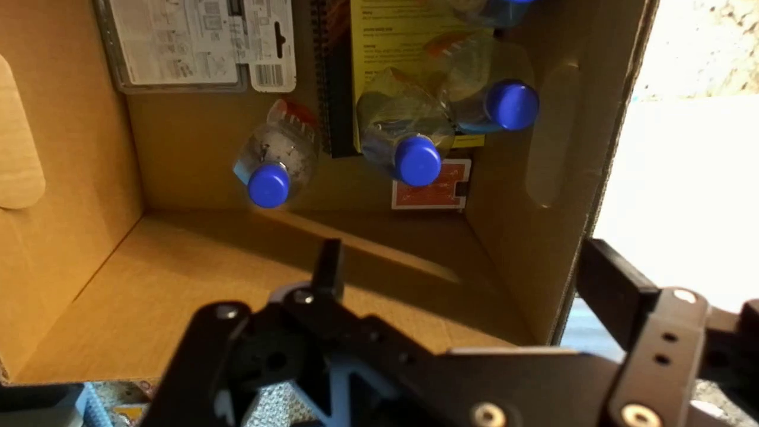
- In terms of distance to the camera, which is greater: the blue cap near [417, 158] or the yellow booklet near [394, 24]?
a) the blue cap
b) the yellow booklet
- b)
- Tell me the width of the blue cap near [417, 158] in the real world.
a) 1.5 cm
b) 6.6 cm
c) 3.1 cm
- c)
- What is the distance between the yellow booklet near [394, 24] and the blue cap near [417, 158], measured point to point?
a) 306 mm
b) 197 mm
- b)
